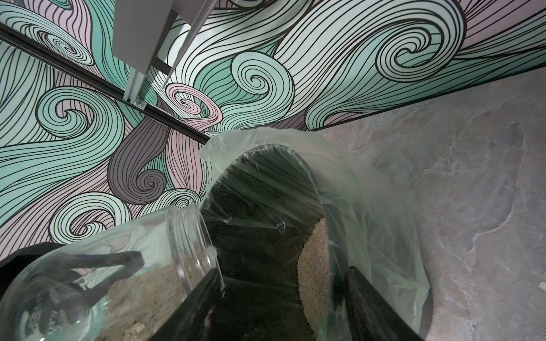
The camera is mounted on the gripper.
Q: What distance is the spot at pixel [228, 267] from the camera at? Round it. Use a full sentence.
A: The estimated depth of the spot at pixel [228, 267] from the camera is 25 cm.
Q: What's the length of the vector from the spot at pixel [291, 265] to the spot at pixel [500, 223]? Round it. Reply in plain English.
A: Straight-line distance, the spot at pixel [291, 265] to the spot at pixel [500, 223]: 27 cm.
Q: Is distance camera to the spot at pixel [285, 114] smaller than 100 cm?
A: Yes
